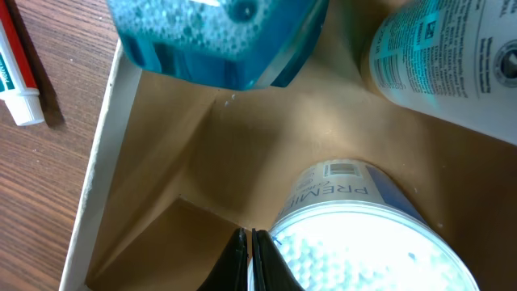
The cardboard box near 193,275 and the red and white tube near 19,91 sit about 16.7 cm from each other.
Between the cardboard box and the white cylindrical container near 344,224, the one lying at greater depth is the cardboard box.
